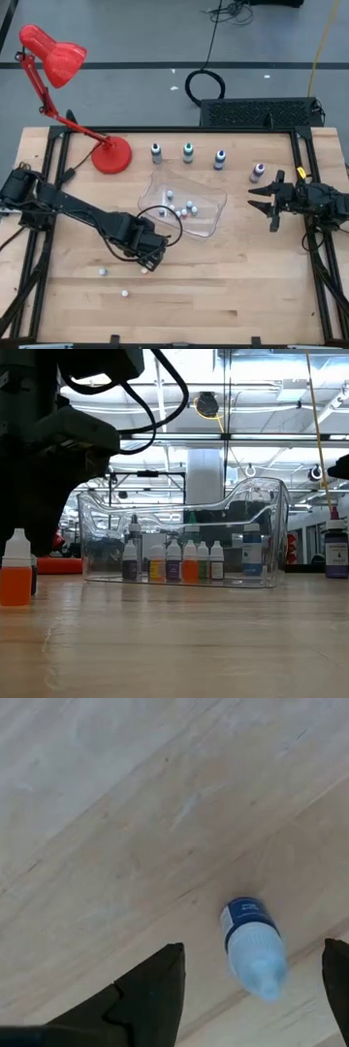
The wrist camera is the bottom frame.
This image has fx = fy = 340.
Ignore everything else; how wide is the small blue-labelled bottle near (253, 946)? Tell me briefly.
The small blue-labelled bottle near (253, 946) is approximately 1.9 centimetres in width.
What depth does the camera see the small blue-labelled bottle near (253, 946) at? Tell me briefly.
The z-distance from the camera to the small blue-labelled bottle near (253, 946) is 10.1 centimetres.
